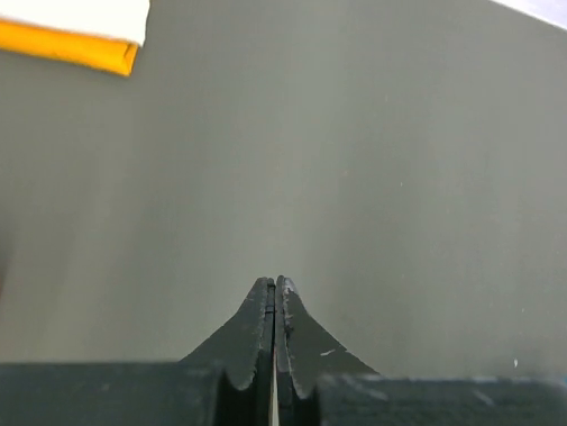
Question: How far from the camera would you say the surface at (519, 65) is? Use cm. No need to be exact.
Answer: Approximately 51 centimeters.

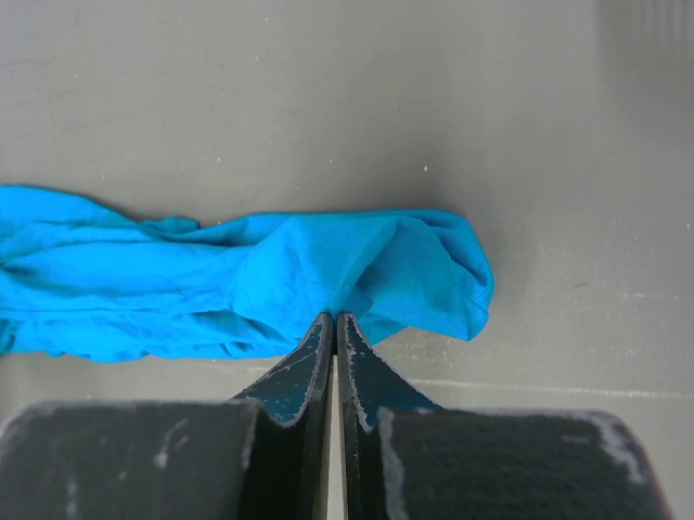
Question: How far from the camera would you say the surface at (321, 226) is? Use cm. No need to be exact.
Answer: Approximately 20 centimeters.

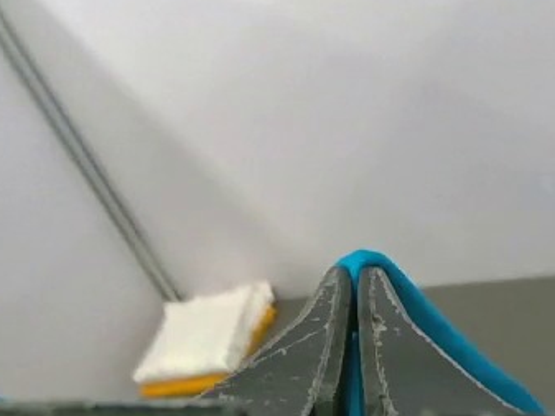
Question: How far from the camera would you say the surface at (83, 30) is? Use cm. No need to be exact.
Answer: Approximately 107 centimeters.

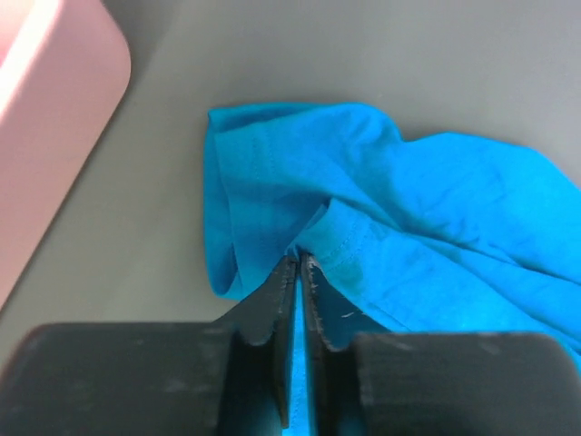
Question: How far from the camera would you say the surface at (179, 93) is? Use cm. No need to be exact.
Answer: Approximately 16 centimeters.

